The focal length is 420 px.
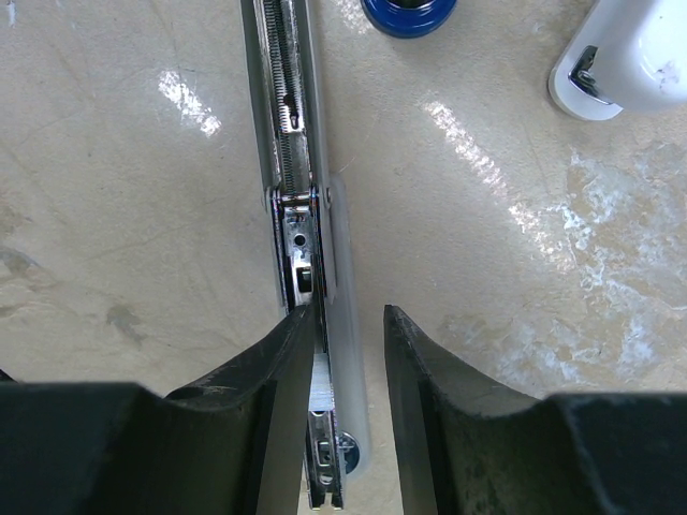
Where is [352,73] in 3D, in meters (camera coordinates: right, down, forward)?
(0.000, -0.074, 0.164)

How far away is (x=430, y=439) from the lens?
63 mm

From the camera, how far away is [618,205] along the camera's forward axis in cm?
17.2

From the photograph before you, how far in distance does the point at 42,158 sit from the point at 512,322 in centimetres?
21.9

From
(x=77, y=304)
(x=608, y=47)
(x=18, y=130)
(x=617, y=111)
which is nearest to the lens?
(x=608, y=47)

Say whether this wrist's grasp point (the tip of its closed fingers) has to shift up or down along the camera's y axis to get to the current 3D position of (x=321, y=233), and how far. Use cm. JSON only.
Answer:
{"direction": "up", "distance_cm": 2.9}

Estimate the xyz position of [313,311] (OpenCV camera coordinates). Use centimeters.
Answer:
(-1.5, 1.9, 16.5)

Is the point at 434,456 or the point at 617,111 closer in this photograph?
the point at 434,456

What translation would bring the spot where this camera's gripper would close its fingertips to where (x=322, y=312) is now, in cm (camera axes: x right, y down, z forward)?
(-1.0, 0.1, 1.8)

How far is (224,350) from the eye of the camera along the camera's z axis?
7.97 inches

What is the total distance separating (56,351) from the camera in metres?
0.208

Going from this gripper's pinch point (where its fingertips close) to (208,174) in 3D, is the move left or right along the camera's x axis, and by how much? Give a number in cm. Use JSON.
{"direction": "left", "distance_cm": 5.9}

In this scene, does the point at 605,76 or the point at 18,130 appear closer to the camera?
the point at 605,76

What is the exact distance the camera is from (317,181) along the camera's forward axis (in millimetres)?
157

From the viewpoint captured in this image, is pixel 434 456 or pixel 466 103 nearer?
pixel 434 456

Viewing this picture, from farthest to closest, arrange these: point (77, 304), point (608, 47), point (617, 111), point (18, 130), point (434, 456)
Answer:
point (77, 304), point (18, 130), point (617, 111), point (608, 47), point (434, 456)

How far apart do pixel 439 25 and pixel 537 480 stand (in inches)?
6.31

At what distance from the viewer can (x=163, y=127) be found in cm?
17.4

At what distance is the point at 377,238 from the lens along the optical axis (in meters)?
0.182

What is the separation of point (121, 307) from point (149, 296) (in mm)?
16

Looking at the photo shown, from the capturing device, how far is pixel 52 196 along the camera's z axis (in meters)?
0.185

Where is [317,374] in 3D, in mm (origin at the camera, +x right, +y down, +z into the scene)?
(-14, 45, 173)

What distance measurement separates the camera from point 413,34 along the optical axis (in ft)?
0.509

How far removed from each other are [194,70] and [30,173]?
8.8cm

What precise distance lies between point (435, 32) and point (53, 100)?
157 millimetres

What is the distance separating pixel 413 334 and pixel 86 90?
0.542 feet

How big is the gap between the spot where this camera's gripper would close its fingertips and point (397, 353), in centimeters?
4.5
